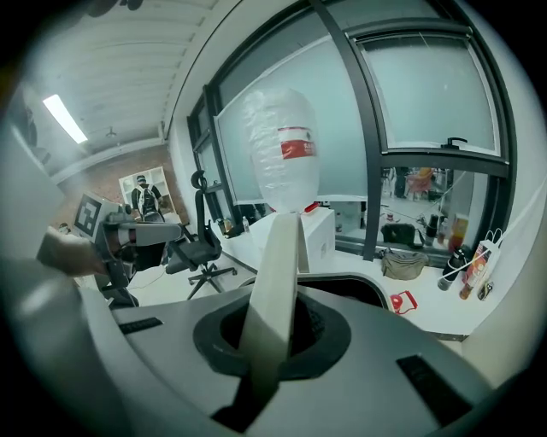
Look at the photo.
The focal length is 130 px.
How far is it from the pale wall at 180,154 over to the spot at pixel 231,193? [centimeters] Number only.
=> 141.7
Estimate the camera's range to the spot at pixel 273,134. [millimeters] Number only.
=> 364
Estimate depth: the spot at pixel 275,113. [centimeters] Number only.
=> 33.3
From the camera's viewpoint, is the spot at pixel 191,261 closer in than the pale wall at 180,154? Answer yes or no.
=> yes
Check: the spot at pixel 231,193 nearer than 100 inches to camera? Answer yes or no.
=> yes
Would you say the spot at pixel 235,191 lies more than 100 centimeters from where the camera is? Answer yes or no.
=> yes
